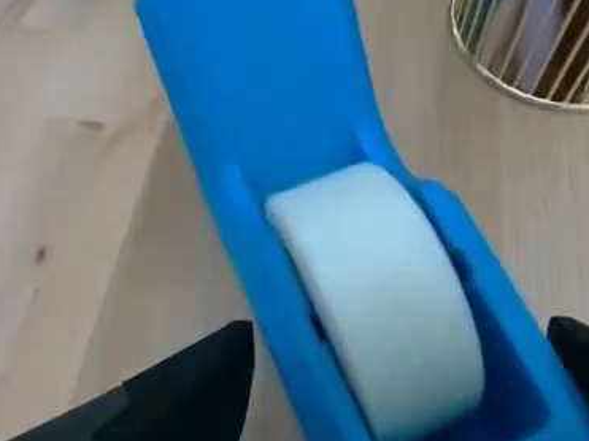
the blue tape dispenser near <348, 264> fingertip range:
3.4cm
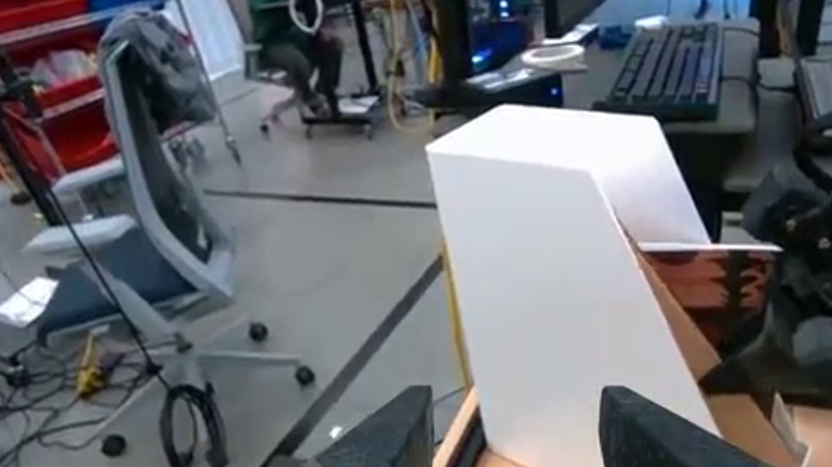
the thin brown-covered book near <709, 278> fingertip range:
29.3cm
